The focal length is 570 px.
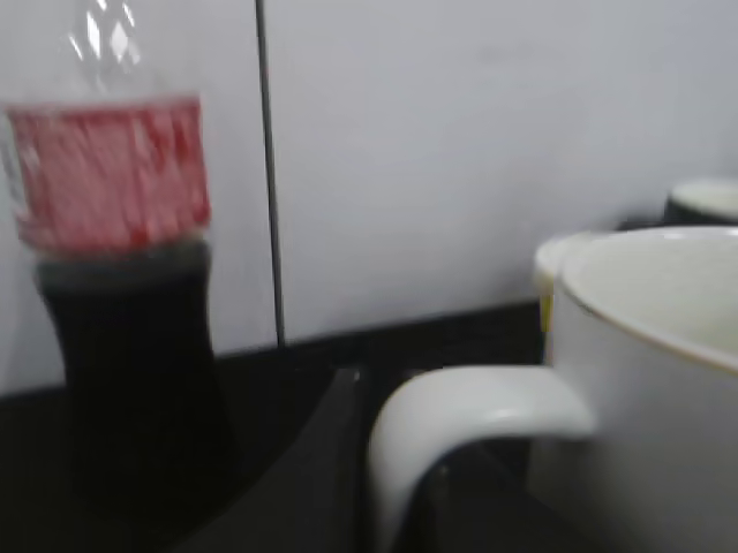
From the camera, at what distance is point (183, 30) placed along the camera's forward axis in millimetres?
275

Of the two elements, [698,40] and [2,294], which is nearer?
[2,294]

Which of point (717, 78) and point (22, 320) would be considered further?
point (717, 78)

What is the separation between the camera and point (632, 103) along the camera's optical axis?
392 mm

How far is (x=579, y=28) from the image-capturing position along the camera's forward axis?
13.98 inches

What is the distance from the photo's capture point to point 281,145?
1.017 ft

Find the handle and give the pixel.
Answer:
[460, 419]

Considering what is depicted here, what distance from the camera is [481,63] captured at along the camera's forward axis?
33.8 cm

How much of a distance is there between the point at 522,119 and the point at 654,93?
4.35 inches

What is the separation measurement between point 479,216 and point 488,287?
5.6 centimetres

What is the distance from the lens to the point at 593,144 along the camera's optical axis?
391 millimetres

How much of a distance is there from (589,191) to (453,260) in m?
0.117

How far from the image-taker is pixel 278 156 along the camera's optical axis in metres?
0.312

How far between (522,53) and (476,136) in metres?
0.056

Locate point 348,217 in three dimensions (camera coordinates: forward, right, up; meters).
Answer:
(0.334, -0.012, 0.024)

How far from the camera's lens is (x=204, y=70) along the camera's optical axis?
11.19 inches

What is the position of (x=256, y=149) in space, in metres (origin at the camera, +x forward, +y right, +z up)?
(0.307, -0.061, 0.058)
